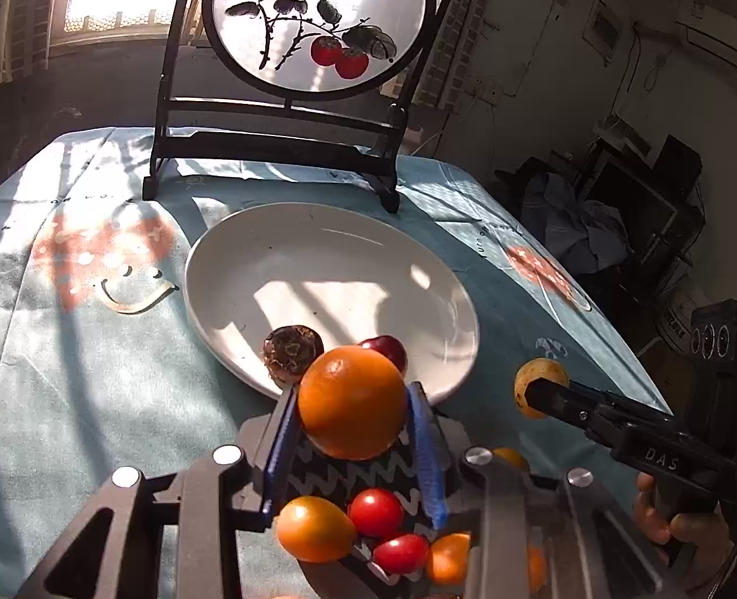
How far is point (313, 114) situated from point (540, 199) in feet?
3.264

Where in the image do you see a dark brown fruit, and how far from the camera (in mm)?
(293, 352), 227 mm

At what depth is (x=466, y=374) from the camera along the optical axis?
251mm

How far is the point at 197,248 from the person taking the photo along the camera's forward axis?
0.870 feet

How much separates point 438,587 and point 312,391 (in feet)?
0.564

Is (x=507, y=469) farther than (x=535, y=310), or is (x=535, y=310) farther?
(x=535, y=310)

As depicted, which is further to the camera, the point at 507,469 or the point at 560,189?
the point at 560,189

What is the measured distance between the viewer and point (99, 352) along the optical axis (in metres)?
0.193

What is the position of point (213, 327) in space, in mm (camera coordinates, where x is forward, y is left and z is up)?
(233, 112, -20)

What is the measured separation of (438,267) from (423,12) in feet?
1.151

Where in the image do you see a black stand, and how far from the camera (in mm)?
(318, 23), 344 mm

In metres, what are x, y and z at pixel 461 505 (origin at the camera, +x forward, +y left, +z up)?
(0.064, -0.020, -0.044)

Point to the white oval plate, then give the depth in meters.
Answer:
[329,260], 0.357 meters

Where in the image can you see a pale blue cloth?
(42,339)

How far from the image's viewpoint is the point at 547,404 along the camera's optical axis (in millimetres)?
176

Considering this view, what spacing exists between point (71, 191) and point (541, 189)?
1.330 meters

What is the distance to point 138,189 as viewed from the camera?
356 mm

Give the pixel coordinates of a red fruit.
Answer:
(387, 349)

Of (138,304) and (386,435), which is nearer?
(386,435)

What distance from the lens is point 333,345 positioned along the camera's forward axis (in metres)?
0.274

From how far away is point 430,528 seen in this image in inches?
7.49

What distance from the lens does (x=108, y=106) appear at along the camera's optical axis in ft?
2.295
